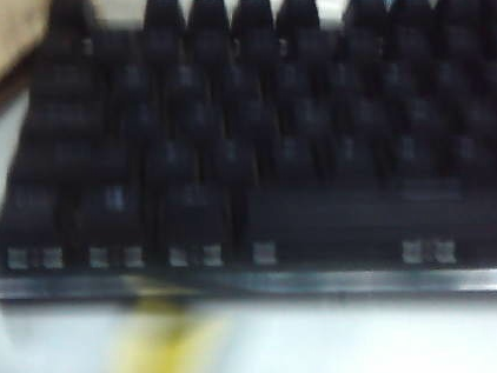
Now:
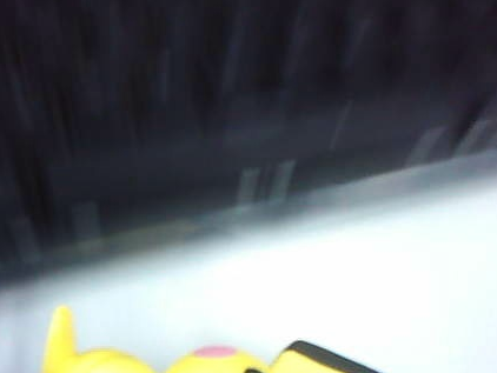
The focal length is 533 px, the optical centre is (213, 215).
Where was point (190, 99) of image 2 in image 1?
[364, 175]
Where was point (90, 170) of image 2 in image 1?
[274, 216]
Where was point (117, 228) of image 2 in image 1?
[285, 272]
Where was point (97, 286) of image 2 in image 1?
[252, 327]
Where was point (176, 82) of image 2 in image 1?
[353, 161]
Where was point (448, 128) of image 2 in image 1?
out of view
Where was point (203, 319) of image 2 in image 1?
out of view
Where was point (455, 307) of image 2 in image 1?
out of view
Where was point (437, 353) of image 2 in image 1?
out of view
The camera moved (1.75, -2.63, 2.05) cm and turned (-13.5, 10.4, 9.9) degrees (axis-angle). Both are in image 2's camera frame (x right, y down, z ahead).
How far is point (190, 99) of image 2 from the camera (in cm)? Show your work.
Match in image 1: (364, 175)
Lens distortion: small
With the camera's turn undone = (364, 175) rotated by (13.5, -10.4, -9.9) degrees = (248, 30)
Parallax in y = 30 - 99 = -69 px
Pixels from centre = 30 - 215 = -185 px
Depth = (focal length × move down - pixels from centre × move ahead) / parallax = (533 × (-2.63) - (-185) × 2.05) / (-69) = (-1401.79 - (-379.25)) / (-69) = -1022.54 / (-69) = 14.8 cm
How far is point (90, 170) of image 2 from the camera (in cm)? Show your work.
Match in image 1: (274, 216)
Lens distortion: small
With the camera's turn undone = (274, 216) rotated by (13.5, -10.4, -9.9) degrees = (165, 86)
Parallax in y = 86 - 170 = -84 px
Pixels from centre = 86 - 215 = -129 px
Depth = (focal length × move down - pixels from centre × move ahead) / parallax = (533 × (-2.63) - (-129) × 2.05) / (-84) = (-1401.79 - (-264.45)) / (-84) = -1137.34 / (-84) = 13.5 cm
